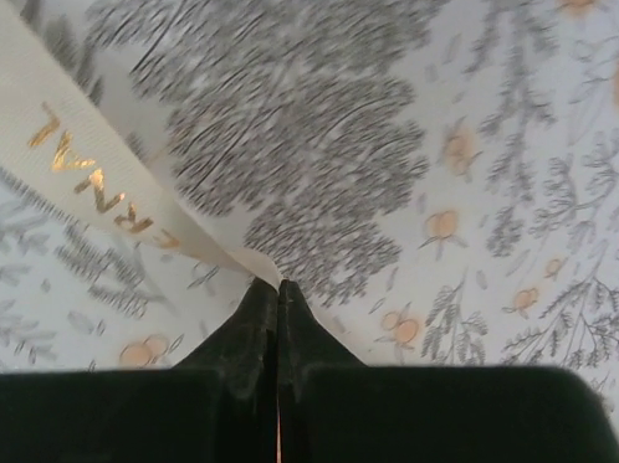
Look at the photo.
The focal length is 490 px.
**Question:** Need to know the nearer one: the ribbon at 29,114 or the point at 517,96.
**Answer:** the ribbon at 29,114

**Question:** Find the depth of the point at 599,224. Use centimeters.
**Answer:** 22.6 centimeters

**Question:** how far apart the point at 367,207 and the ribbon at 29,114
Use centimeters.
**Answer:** 10.7 centimeters

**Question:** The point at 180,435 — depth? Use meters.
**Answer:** 0.031 meters

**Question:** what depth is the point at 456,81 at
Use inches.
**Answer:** 6.5 inches

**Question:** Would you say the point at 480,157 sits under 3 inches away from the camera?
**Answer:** no

